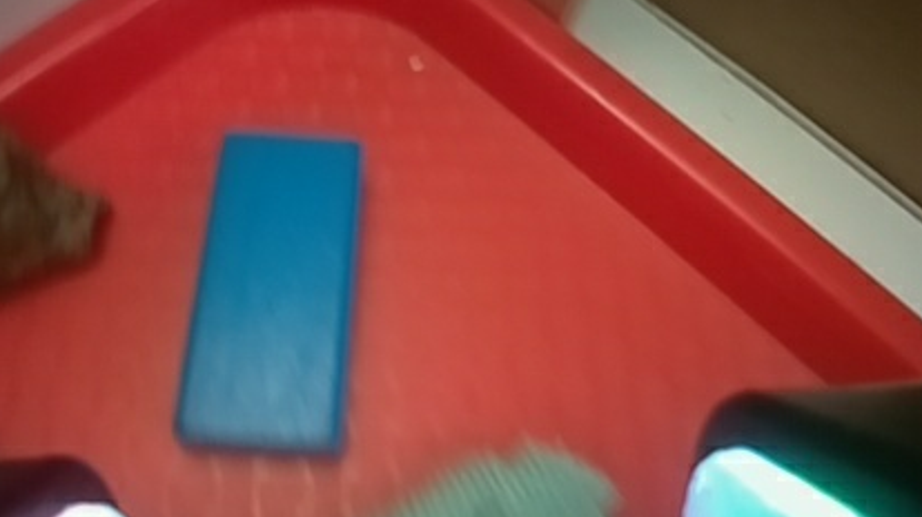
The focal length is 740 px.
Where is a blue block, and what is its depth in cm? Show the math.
Location: (266, 364)
Edges: (258, 448), (280, 139)
Size in pixels = sqrt((280 - 258)**2 + (448 - 139)**2) = 310 px
True size ~ 6.3 cm
Distance = focal length * true size / size in pixels = 740 * 6.3 / 310 = 15.0 cm
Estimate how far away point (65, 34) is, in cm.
16.0
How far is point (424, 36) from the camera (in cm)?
18.0
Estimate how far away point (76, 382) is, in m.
0.141
